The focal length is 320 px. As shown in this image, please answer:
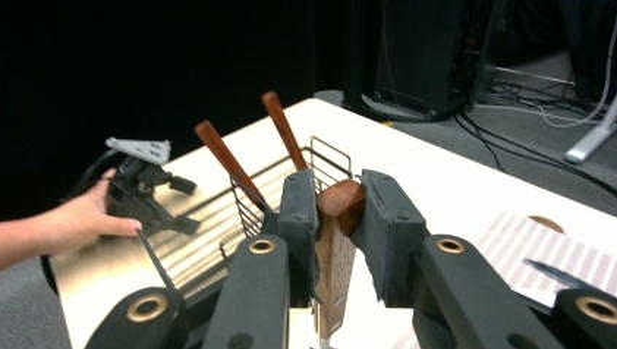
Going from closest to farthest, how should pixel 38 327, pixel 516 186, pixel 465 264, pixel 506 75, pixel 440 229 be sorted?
pixel 465 264
pixel 440 229
pixel 516 186
pixel 38 327
pixel 506 75

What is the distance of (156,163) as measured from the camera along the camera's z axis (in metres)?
0.413

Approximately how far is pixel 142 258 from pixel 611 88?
235.5cm

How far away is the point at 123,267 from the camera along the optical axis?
427mm

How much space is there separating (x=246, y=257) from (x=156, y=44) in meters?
1.297

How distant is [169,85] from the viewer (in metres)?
1.243

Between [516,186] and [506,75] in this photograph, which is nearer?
[516,186]

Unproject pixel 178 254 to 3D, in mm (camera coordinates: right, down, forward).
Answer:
(-180, 110, 437)

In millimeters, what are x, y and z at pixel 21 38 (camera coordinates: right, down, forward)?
(-819, -387, 904)

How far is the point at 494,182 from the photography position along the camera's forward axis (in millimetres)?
502

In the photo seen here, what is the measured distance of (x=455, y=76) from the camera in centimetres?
174.3

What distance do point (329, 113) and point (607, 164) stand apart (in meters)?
1.520

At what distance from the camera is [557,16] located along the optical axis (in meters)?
1.828

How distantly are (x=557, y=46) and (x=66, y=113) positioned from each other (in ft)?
8.313

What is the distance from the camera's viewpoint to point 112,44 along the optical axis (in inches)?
41.43

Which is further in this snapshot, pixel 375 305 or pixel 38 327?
pixel 38 327

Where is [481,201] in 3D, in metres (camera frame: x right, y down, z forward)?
(0.257, 0.040, 0.472)

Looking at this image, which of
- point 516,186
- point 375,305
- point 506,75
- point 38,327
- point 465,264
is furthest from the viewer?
point 506,75

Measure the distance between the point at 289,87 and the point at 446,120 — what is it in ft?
3.046

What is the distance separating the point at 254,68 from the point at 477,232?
1.295m

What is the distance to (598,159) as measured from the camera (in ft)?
4.895

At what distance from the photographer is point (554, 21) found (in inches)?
72.69

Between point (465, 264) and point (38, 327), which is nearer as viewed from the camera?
point (465, 264)
